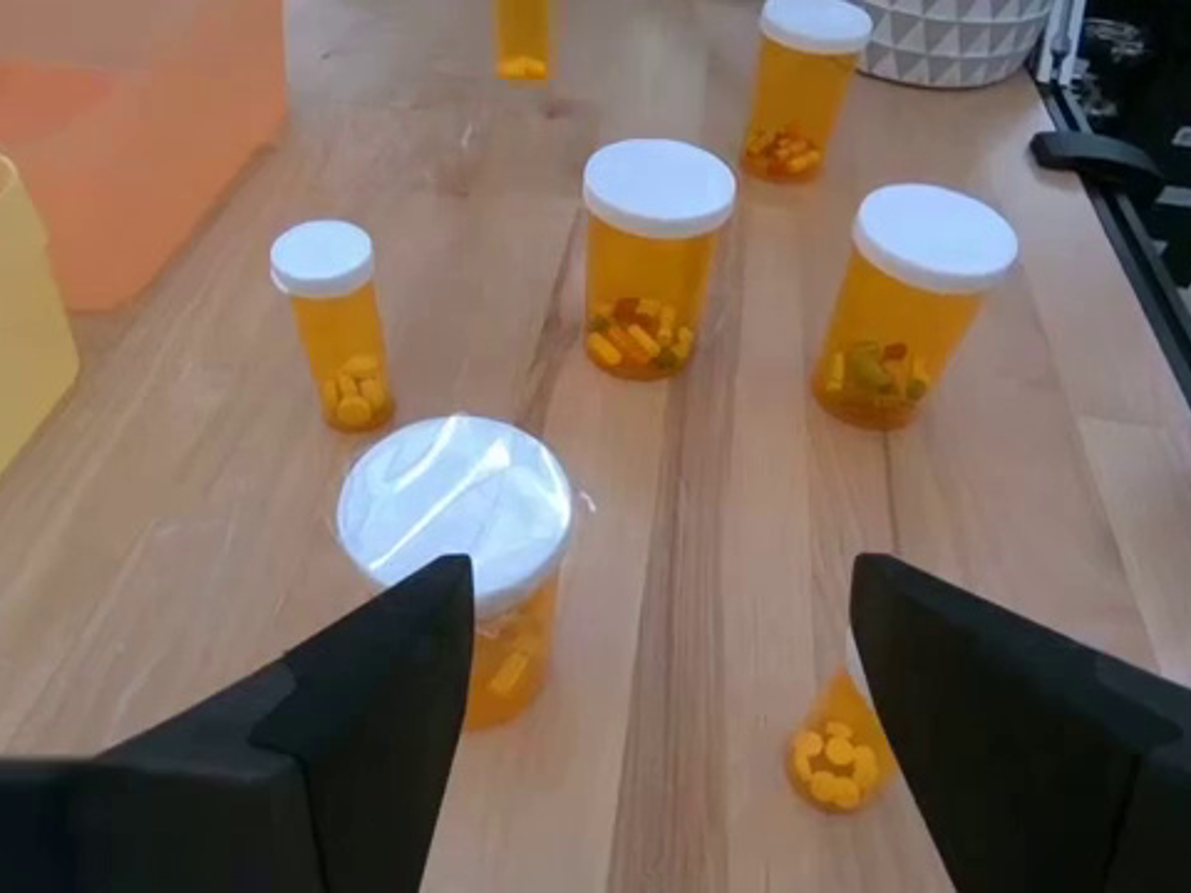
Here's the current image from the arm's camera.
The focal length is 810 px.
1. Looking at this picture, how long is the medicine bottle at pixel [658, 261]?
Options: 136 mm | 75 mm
75 mm
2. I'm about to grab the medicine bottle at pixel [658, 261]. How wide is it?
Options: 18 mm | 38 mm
38 mm
